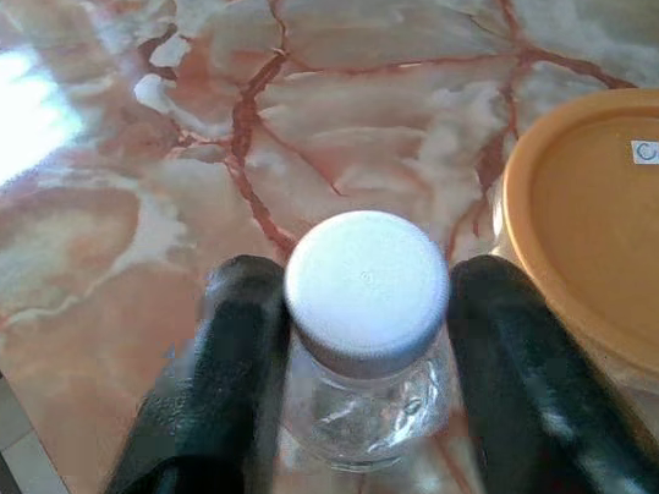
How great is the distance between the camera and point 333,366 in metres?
0.09

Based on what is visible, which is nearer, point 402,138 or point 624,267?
point 624,267

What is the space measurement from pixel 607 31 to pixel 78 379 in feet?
1.19

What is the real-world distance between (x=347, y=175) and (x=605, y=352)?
0.501ft

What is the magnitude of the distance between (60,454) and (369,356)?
18.6 centimetres

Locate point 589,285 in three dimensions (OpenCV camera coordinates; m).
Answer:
(0.094, 0.014, 0.176)

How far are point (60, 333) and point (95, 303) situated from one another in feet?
0.07

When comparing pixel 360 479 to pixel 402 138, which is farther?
pixel 402 138

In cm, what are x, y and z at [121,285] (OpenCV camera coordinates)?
(-10.1, 1.9, 24.2)

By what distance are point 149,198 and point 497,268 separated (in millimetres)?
215

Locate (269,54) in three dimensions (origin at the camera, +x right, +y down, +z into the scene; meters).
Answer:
(-0.038, -0.122, 0.318)

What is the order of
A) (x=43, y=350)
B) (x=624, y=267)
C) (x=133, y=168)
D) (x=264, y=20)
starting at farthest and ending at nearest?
(x=264, y=20)
(x=133, y=168)
(x=43, y=350)
(x=624, y=267)

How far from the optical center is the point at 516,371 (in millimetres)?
67

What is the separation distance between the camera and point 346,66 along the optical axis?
1.014ft

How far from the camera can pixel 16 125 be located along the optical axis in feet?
0.98

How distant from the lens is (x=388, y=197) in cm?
25.9

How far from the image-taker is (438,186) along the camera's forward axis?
0.26 metres

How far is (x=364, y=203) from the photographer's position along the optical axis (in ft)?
0.84

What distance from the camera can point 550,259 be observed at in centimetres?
18.1

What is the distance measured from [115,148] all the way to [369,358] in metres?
0.25

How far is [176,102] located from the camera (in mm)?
301

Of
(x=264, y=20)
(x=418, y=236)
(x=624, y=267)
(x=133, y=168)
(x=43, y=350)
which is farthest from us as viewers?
(x=264, y=20)
